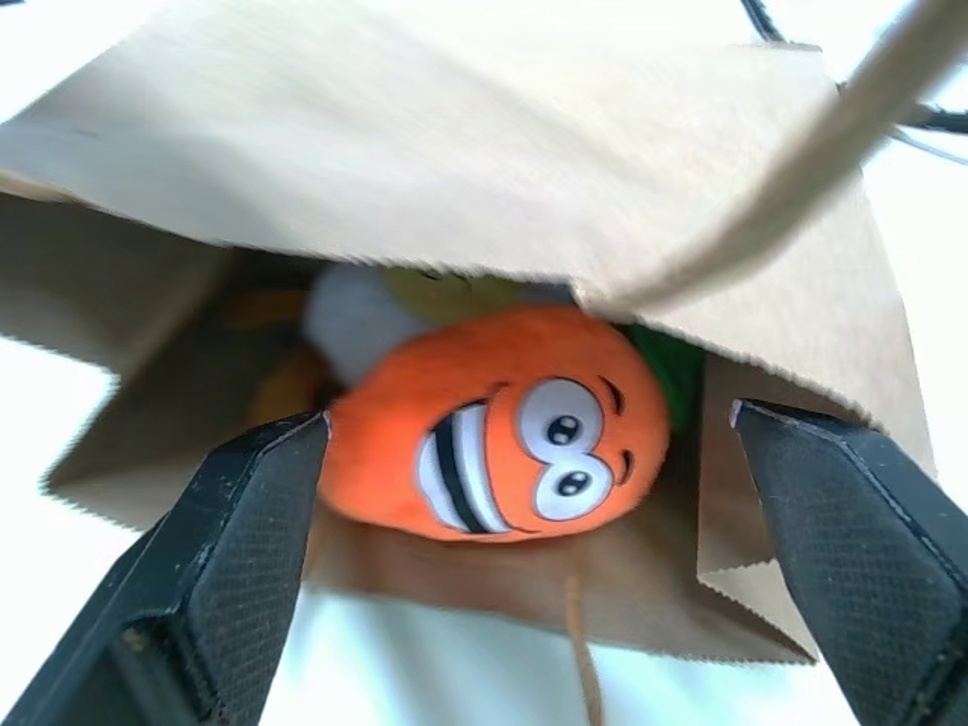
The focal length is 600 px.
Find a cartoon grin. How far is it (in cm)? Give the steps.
Position in the image: (451, 465)
Endpoints: (418, 481), (486, 467)
Apparent size = √((486 - 418)² + (481 - 467)²) = 69 px
Physical size ≈ 1.5 cm
Depth = focal length · physical size / apparent size = 600 · 1.5 / 69 = 13.0 cm
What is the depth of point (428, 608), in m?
0.154
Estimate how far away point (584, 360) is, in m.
0.133
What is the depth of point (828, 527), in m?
0.076
